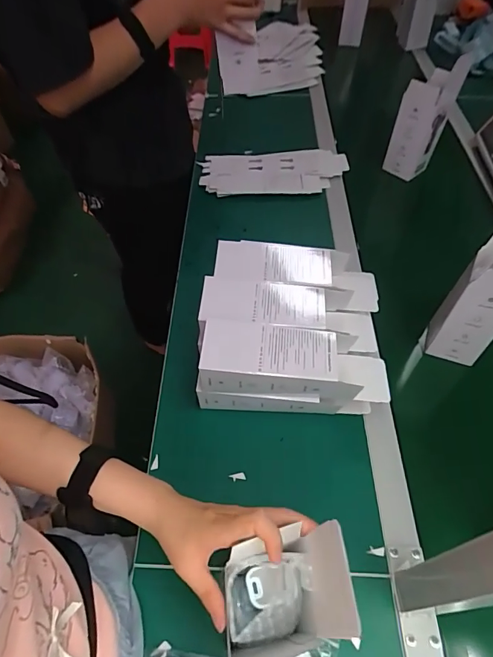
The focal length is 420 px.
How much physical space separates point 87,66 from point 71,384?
687 millimetres

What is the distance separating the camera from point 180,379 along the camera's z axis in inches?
24.85

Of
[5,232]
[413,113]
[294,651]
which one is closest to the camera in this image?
[294,651]

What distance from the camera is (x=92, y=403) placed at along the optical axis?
99.5 centimetres

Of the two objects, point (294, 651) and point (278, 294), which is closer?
point (294, 651)

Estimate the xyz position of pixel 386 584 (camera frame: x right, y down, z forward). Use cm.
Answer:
(15.9, 29.2, 47.3)

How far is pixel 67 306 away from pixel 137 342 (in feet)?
1.15

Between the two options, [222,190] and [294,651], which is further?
[222,190]

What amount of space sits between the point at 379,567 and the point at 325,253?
1.356 ft

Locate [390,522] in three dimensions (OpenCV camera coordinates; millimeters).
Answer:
(175, 239, 513)

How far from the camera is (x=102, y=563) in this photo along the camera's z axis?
1.461ft

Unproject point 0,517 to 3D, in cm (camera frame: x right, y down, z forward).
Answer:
(-13.7, 10.5, 22.2)

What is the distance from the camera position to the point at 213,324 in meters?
0.53

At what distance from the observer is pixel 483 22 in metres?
1.31

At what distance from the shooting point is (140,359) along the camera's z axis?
1829 millimetres

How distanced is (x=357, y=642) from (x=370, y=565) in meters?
0.08

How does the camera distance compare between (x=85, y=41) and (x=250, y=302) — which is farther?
(x=85, y=41)

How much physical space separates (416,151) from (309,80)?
538 mm

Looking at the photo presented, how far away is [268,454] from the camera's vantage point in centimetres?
56.2

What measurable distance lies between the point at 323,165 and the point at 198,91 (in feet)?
6.17

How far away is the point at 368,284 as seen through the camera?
30.16 inches

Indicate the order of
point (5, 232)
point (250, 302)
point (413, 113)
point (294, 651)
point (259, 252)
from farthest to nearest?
point (5, 232) → point (413, 113) → point (259, 252) → point (250, 302) → point (294, 651)

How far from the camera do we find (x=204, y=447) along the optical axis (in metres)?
0.56
